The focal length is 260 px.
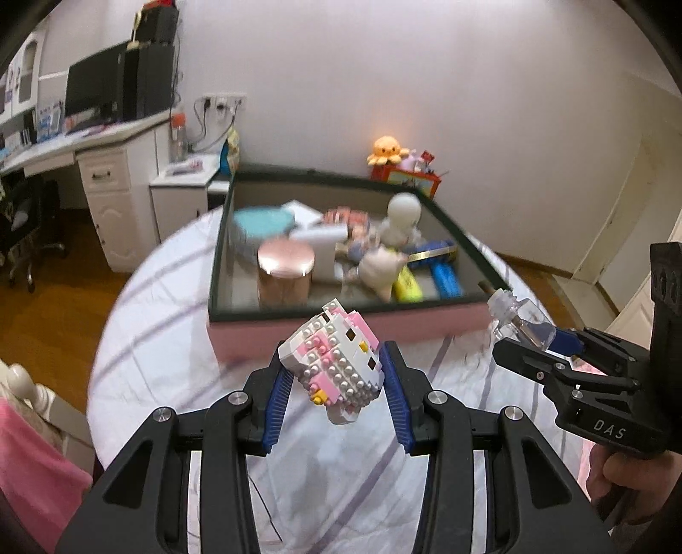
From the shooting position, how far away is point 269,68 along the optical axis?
3.109 feet

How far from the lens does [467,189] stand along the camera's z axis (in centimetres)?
149.5

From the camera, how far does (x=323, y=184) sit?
13.67 inches

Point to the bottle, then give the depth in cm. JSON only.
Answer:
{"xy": [518, 317], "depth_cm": 14.5}

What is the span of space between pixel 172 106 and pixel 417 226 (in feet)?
4.548

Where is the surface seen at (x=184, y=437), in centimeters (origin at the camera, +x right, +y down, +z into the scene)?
(-4.6, 4.9, 6.0)

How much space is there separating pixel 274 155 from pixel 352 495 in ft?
4.748

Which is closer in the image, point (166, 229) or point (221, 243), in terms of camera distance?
point (221, 243)

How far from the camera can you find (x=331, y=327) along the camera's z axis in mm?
102

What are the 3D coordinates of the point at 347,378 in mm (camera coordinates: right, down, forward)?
(5, 36, 92)

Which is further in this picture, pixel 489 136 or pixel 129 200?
pixel 489 136

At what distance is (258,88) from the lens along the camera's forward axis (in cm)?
101.2

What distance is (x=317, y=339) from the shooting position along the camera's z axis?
9.7 centimetres

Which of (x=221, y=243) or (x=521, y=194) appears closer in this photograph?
(x=221, y=243)

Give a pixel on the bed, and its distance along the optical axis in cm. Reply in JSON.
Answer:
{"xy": [178, 307], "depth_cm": 20.3}

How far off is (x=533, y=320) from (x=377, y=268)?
0.484 feet

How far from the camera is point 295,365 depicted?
92 mm

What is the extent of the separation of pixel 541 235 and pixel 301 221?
94.73 inches

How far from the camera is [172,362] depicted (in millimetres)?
165
